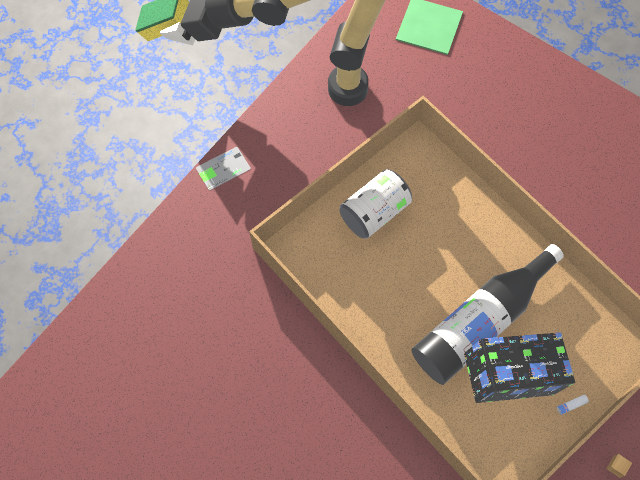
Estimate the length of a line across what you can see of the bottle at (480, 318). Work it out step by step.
True size: about 30.7 cm
Opposite edges: (424, 369), (558, 248)
Size in the image = sqrt((558 - 424)^2 + (369 - 248)^2) = 181 px
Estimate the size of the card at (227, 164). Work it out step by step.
True size: about 8.4 cm
Opposite edges: (202, 178), (243, 157)
Size in the image = sqrt((243 - 202)^2 + (178 - 157)^2) = 46 px
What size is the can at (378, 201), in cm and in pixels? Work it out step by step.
True size: about 12.3 cm
Opposite edges: (348, 226), (404, 181)
Size in the image = sqrt((404 - 348)^2 + (226 - 181)^2) = 72 px
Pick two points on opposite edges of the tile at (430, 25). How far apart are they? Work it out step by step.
True size: about 10.3 cm
Opposite edges: (403, 18), (454, 32)
Size in the image = sqrt((454 - 403)^2 + (32 - 18)^2) = 53 px
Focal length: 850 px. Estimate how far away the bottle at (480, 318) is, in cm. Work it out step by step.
Distance from the camera = focal length * true size / size in the image = 850 * 30.7 / 181 = 144.2 cm
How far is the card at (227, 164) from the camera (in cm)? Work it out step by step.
Distance from the camera = focal length * true size / size in the image = 850 * 8.4 / 46 = 155.2 cm
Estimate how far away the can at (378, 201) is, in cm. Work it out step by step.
Distance from the camera = focal length * true size / size in the image = 850 * 12.3 / 72 = 145.2 cm
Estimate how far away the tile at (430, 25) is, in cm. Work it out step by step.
Distance from the camera = focal length * true size / size in the image = 850 * 10.3 / 53 = 165.2 cm
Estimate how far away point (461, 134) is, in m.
1.484
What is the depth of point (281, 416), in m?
1.371
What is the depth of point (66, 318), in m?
1.438
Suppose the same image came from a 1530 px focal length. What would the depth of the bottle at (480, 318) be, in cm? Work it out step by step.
Distance from the camera = focal length * true size / size in the image = 1530 * 30.7 / 181 = 259.5 cm
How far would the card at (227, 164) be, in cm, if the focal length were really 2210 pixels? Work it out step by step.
Distance from the camera = focal length * true size / size in the image = 2210 * 8.4 / 46 = 403.6 cm
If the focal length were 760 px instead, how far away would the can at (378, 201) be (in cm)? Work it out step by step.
Distance from the camera = focal length * true size / size in the image = 760 * 12.3 / 72 = 129.8 cm
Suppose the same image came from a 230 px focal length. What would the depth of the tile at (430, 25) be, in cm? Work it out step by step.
Distance from the camera = focal length * true size / size in the image = 230 * 10.3 / 53 = 44.7 cm
